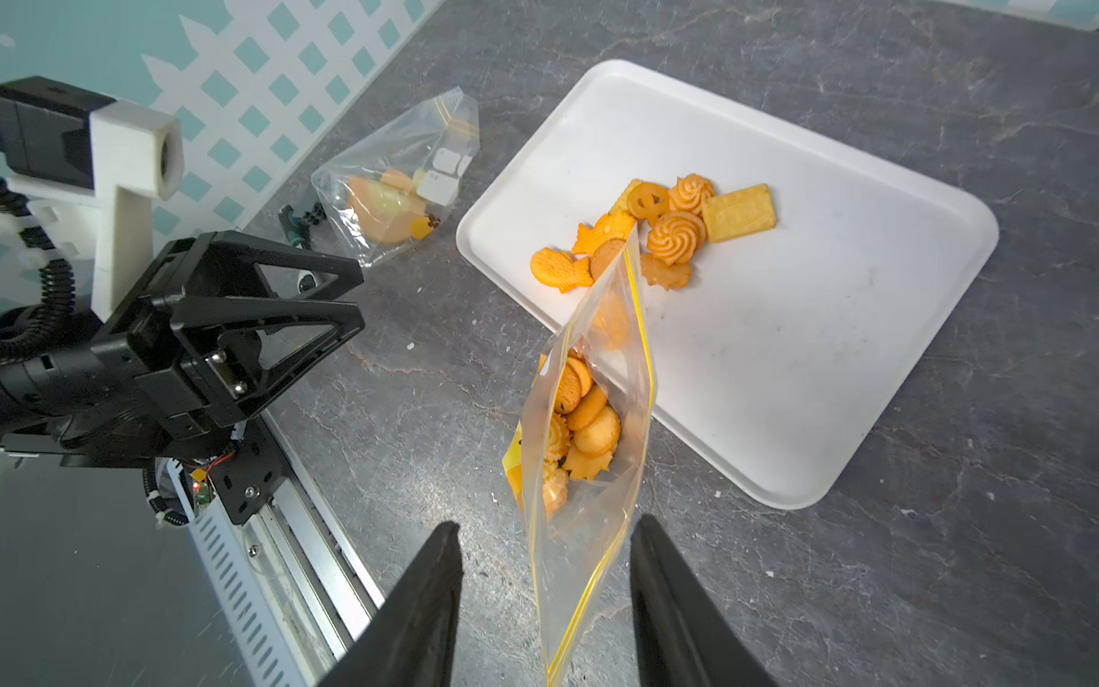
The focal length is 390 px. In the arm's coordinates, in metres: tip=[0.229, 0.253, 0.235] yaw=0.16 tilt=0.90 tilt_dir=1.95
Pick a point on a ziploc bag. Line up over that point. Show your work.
Ziploc bag: at (387, 187)
Going straight down, the gripper lands at: (616, 524)
Offset right in the picture ≈ -0.198 m
Offset up in the picture ≈ 0.280 m
Picture right, in the arm's axes = (cos(yaw), sin(yaw)) = (cos(0.16), sin(0.16)) = (0.987, 0.159)
Picture up, in the arm's axes = (-sin(yaw), cos(yaw)) = (-0.159, 0.987)
Move = offset right × picture right + offset up × picture up = -0.198 × (0.987, 0.159) + 0.280 × (-0.159, 0.987) = (-0.240, 0.245) m
Target = tip + move = (0.229, 0.253) + (-0.240, 0.245) = (-0.011, 0.498) m
Length of the move = √((-0.240)² + 0.245²) = 0.343 m
Lined up before moving (within 0.02 m)? 0.343 ≥ 0.02, so no
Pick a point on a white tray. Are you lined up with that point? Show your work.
White tray: at (810, 311)
Going straight down, the gripper lands at: (616, 524)
Offset right in the picture ≈ 0.162 m
Offset up in the picture ≈ 0.146 m
Picture right, in the arm's axes = (cos(yaw), sin(yaw)) = (cos(0.16), sin(0.16)) = (0.987, 0.159)
Picture up, in the arm's axes = (-sin(yaw), cos(yaw)) = (-0.159, 0.987)
Move = offset right × picture right + offset up × picture up = 0.162 × (0.987, 0.159) + 0.146 × (-0.159, 0.987) = (0.137, 0.170) m
Target = tip + move = (0.229, 0.253) + (0.137, 0.170) = (0.366, 0.423) m
Length of the move = √(0.137² + 0.170²) = 0.218 m
Lined up (within 0.02 m)? 0.218 ≥ 0.02, so no
